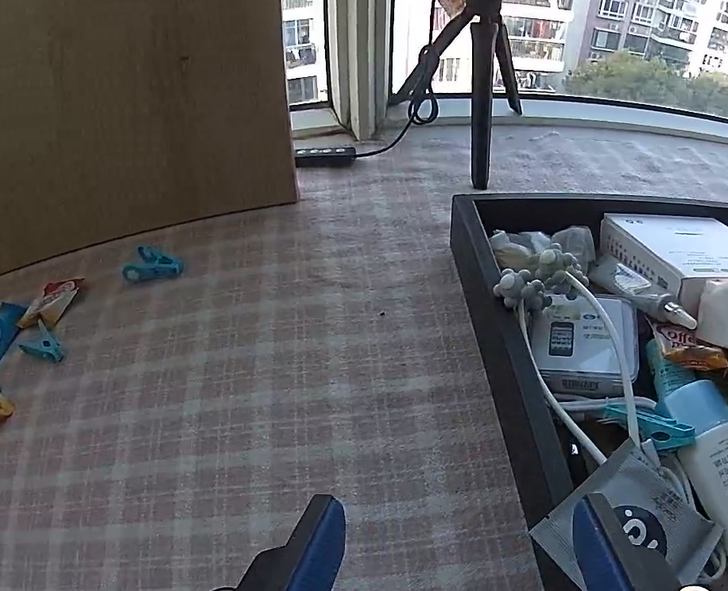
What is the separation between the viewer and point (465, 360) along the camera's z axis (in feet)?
0.992

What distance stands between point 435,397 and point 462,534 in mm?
86

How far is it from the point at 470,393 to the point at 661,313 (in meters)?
0.128

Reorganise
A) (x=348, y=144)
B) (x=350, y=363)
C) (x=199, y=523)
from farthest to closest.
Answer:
(x=348, y=144) > (x=350, y=363) > (x=199, y=523)

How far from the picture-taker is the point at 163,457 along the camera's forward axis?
269 mm

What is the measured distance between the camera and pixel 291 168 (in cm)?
42.3

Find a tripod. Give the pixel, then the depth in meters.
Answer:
(488,75), 0.399 meters

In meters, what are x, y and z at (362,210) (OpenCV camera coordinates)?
(-0.003, -0.075, 0.425)

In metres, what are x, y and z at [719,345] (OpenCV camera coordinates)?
(0.203, 0.023, 0.227)

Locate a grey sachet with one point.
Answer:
(635, 520)

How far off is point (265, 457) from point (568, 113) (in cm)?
52.1

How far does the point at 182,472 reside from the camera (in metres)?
0.262

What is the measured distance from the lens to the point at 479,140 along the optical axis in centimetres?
42.6

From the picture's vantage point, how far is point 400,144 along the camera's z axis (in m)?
0.511

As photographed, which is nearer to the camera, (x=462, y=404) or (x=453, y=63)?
(x=462, y=404)

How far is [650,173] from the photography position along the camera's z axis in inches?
18.53

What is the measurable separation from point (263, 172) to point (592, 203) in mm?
277

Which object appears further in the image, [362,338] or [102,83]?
[102,83]

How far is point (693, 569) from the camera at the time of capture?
0.152 metres

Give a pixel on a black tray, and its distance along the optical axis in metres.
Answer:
(516, 377), 0.234 metres

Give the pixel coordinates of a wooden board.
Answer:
(71,59)
